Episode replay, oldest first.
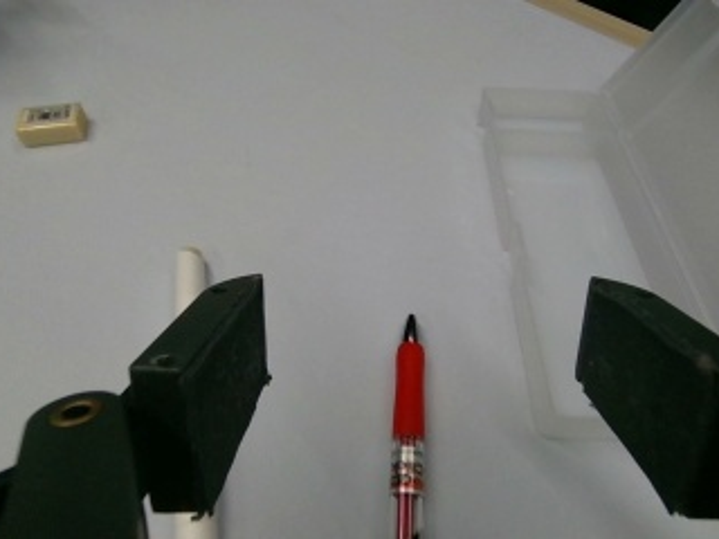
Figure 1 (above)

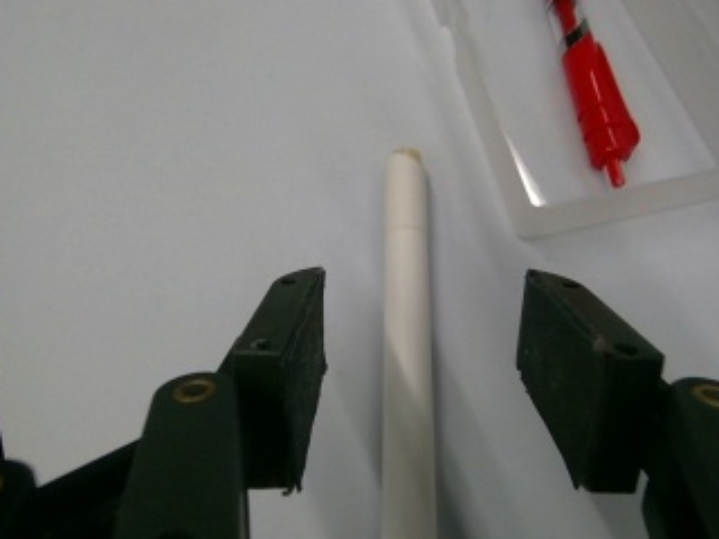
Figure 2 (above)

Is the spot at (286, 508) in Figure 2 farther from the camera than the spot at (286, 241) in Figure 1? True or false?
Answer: false
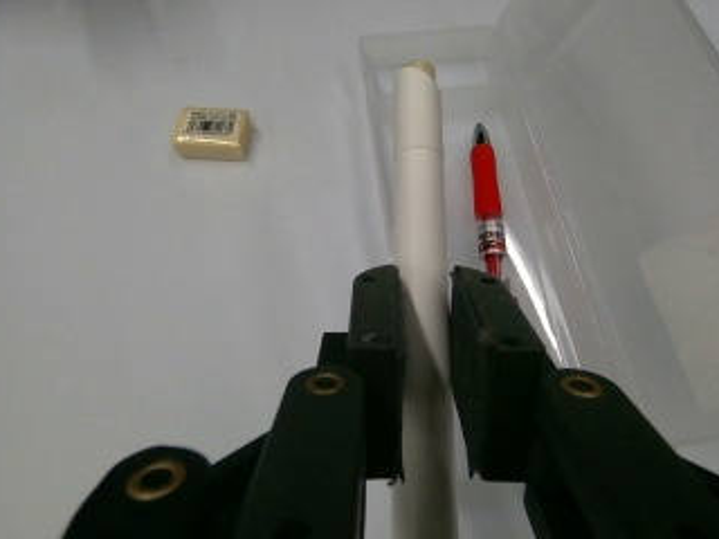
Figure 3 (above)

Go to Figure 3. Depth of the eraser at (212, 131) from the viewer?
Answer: 9.0 inches
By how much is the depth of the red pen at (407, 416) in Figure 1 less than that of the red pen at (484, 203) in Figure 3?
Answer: 1.3 inches
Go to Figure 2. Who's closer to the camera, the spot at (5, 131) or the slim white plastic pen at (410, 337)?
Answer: the slim white plastic pen at (410, 337)
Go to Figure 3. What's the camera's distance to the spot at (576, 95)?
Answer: 7.9 inches
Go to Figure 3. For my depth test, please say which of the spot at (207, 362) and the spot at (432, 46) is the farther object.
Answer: the spot at (432, 46)
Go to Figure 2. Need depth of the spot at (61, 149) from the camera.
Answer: 6.9 inches
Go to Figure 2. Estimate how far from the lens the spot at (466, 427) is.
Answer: 4.9 inches
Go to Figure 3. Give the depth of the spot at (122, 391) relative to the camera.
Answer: 7.4 inches
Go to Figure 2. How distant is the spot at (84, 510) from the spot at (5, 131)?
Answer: 6.8 inches
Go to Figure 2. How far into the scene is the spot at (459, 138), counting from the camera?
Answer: 6.2 inches
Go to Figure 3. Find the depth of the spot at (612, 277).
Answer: 7.2 inches
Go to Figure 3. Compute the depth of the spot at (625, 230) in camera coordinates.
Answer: 6.9 inches
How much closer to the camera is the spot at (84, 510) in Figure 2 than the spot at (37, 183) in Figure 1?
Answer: 8.0 inches
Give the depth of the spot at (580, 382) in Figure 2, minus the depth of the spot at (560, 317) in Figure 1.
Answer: -5.5 inches
